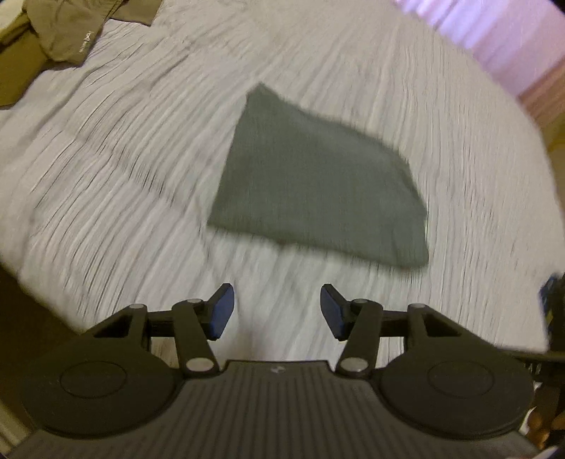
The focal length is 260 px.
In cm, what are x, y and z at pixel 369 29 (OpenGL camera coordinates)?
(26.2, 60.7, -59.1)

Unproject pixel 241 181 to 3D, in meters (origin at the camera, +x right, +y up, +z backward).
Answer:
(-0.052, 0.063, -0.329)

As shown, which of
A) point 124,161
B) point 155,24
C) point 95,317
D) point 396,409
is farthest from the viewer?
point 155,24

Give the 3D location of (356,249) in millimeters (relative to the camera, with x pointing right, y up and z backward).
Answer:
(98, -23, -339)

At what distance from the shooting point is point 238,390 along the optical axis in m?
0.054

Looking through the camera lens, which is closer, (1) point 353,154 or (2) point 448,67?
(1) point 353,154

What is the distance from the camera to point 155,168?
1.006 feet

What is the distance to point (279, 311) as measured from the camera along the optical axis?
0.975 feet

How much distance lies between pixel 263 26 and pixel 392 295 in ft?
1.978

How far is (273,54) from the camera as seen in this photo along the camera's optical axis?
0.436 m

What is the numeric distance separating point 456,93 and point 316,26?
47.9cm

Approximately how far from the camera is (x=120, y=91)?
1.062 ft

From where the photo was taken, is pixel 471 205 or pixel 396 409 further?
pixel 471 205

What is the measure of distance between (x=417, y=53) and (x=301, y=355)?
0.896 meters

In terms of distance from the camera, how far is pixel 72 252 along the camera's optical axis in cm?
24.4

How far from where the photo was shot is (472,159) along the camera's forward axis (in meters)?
0.514

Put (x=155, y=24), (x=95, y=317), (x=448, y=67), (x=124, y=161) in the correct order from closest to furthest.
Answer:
(x=95, y=317) < (x=124, y=161) < (x=155, y=24) < (x=448, y=67)

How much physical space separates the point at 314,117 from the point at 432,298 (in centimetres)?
34.6

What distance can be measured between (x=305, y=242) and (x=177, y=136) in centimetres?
22.6

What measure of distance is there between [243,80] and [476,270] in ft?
1.812

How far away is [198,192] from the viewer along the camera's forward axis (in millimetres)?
313

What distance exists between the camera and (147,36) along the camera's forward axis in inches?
14.88

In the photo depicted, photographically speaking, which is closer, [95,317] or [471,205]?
[95,317]
